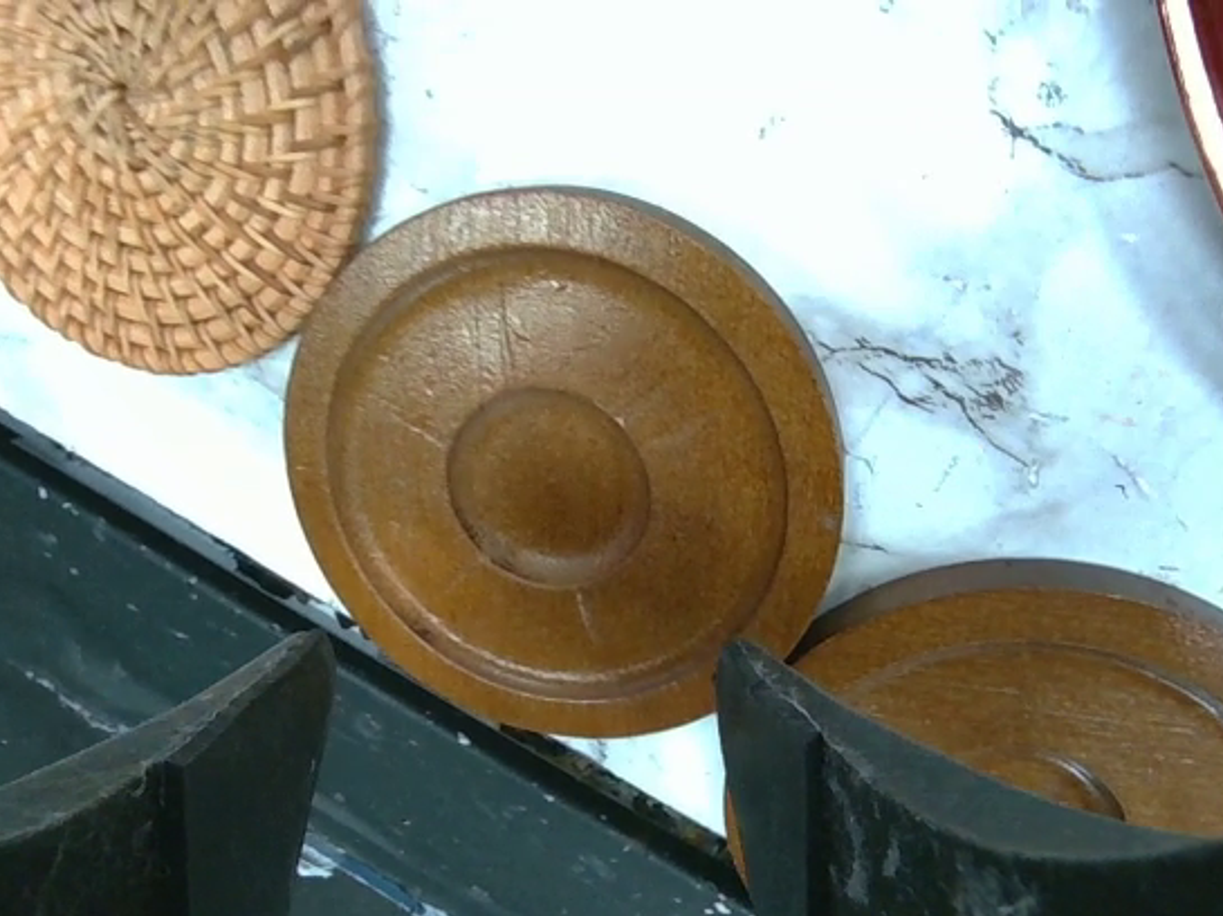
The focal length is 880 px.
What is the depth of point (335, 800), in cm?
23.7
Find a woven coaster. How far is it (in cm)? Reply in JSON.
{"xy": [155, 167], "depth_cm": 16.6}
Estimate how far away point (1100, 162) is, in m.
0.128
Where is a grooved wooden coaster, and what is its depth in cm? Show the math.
Location: (564, 454)
Opposite edges: (290, 462), (840, 462)
Size in the image = 840 − 290 = 550 px
Actual size ≈ 10.9 cm
Distance = focal length × actual size ÷ size in the image = 880 × 10.9 ÷ 550 = 17.4 cm
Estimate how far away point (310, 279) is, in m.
0.168
